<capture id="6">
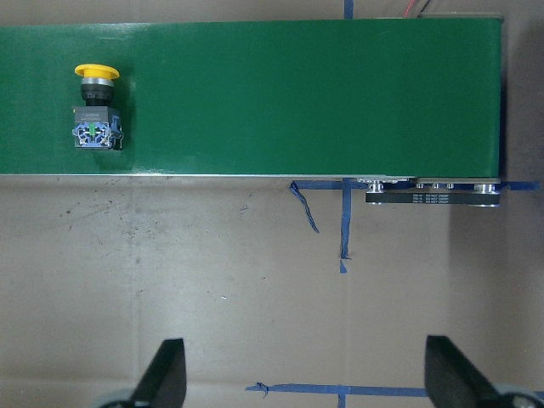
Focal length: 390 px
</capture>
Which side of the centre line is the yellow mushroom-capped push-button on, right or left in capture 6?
left
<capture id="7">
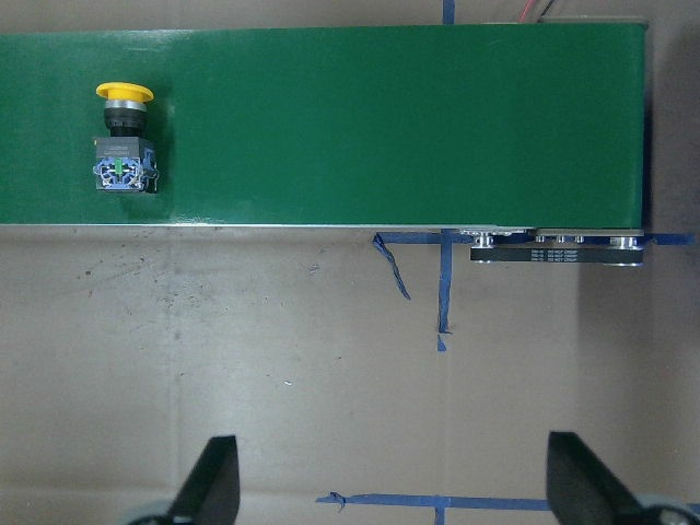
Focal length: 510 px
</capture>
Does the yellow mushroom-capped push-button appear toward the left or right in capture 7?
left
